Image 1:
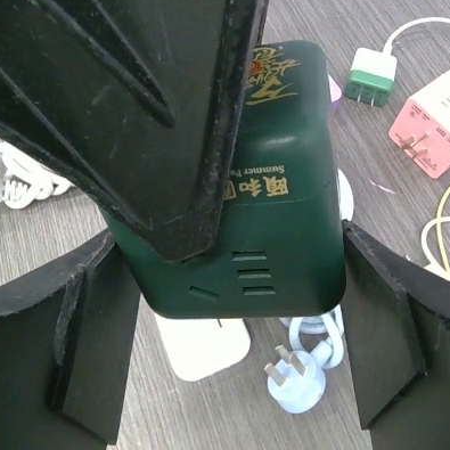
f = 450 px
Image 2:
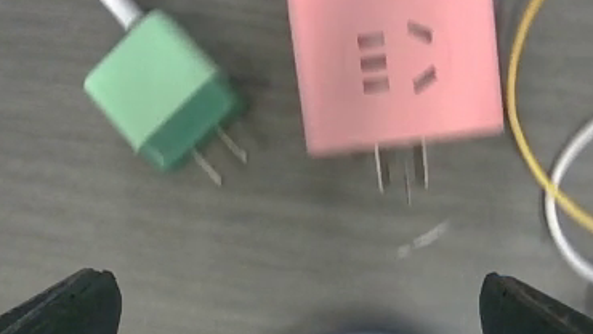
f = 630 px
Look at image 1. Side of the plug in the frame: right.
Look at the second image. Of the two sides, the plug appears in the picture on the left.
